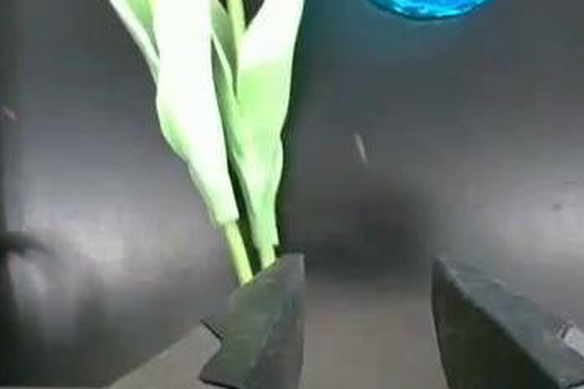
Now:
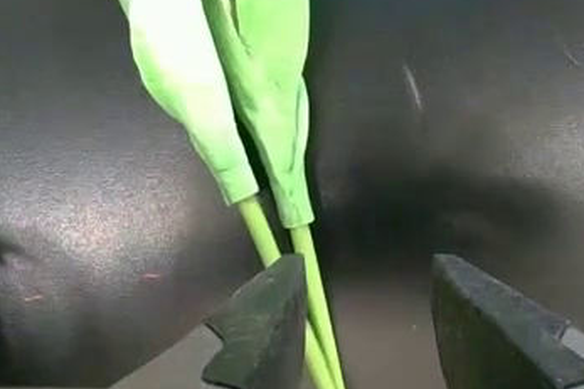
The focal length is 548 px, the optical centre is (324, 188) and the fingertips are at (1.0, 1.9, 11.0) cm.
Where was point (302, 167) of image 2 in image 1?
[273, 201]
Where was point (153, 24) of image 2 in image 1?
[176, 87]
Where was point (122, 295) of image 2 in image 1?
[119, 290]
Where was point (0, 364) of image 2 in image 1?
[11, 340]
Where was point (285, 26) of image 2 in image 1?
[271, 97]
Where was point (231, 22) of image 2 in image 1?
[231, 91]
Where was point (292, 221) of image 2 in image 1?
[261, 242]
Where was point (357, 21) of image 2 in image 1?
[324, 98]
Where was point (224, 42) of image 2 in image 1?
[225, 105]
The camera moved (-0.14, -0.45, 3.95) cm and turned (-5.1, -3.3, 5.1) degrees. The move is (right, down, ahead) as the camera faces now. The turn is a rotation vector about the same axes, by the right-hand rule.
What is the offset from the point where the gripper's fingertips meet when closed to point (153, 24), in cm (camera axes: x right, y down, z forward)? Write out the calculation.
Match in image 1: (176, 87)
Lens distortion: small
Corrected for the turn = (176, 87) rotated by (5.1, 3.3, -5.1) degrees = (196, 50)
Shift in x = 196 − 153 = 43 px
Pixels from centre = 196 − 324 = -128 px
Depth = (focal length × move right − pixels from centre × move ahead) ÷ shift = (548 × (-0.14) − (-128) × 3.95) ÷ 43 = (-76.72 − (-505.6)) ÷ 43 = 428.88 ÷ 43 = 10.0 cm
Right of the camera = (x − centre x) × depth ÷ focal length = (153 − 324) × 10.0 ÷ 548 = -3.1 cm
Down from the camera = (y − centre y) × depth ÷ focal length = (24 − 188) × 10.0 ÷ 548 = -3.0 cm
From the fingertips = (right, down, depth) − fingertips = (-3.1, -3.0, 10.0) − (1.0, 1.9, 11.0) = (-4.1, -4.9, -1.0) cm
Between the fingers? no
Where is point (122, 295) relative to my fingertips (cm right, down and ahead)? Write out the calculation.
Match in image 1: (119, 290)
Lens distortion: small
Corrected for the turn = (119, 290) rotated by (5.1, 3.3, -5.1) degrees = (164, 255)
Shift in x = 164 − 122 = 42 px
Pixels from centre = 164 − 324 = -160 px
Depth = (focal length × move right − pixels from centre × move ahead) ÷ shift = (548 × (-0.14) − (-160) × 3.95) ÷ 42 = (-76.72 − (-632)) ÷ 42 = 555.28 ÷ 42 = 13.2 cm
Right of the camera = (x − centre x) × depth ÷ focal length = (122 − 324) × 13.2 ÷ 548 = -4.9 cm
Down from the camera = (y − centre y) × depth ÷ focal length = (295 − 188) × 13.2 ÷ 548 = 2.6 cm
From the fingertips = (right, down, depth) − fingertips = (-4.9, 2.6, 13.2) − (1.0, 1.9, 11.0) = (-5.9, 0.7, 2.2) cm
Between the fingers? no
